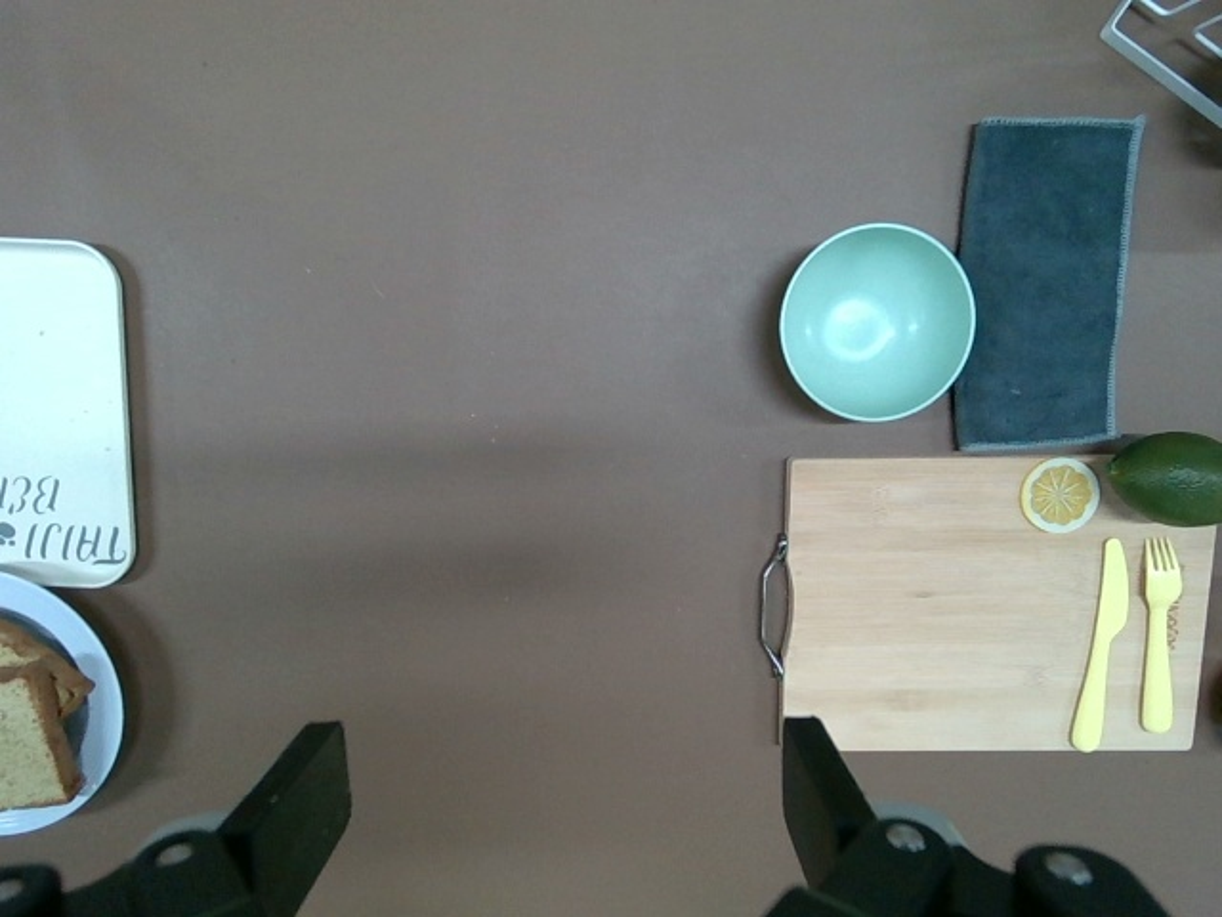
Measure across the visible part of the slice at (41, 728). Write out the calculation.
True size ≈ 10.9 cm
Opposite edges: (41, 663), (41, 805)
Size in pixels = 805 - 663 = 142 px
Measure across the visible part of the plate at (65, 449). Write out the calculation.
True size ≈ 26.7 cm
Opposite edges: (67, 241), (67, 585)
Size in pixels = 585 - 241 = 344 px
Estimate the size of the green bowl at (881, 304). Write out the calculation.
True size ≈ 13.5 cm
Opposite edges: (877, 224), (877, 421)
Size in pixels = 421 - 224 = 197 px
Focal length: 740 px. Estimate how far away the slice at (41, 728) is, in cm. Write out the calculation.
Depth = focal length × true size / size in pixels = 740 × 10.9 / 142 = 56.8 cm
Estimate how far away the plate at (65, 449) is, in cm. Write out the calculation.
Depth = focal length × true size / size in pixels = 740 × 26.7 / 344 = 57.4 cm
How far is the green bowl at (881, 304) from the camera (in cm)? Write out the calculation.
Depth = focal length × true size / size in pixels = 740 × 13.5 / 197 = 50.7 cm
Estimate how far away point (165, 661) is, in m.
0.599
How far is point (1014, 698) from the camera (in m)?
0.583
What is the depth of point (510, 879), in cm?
62.2
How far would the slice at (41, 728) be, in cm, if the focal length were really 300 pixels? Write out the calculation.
Depth = focal length × true size / size in pixels = 300 × 10.9 / 142 = 23.0 cm
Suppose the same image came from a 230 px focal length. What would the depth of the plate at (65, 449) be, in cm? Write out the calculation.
Depth = focal length × true size / size in pixels = 230 × 26.7 / 344 = 17.9 cm
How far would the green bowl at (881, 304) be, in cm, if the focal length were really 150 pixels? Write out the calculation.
Depth = focal length × true size / size in pixels = 150 × 13.5 / 197 = 10.3 cm
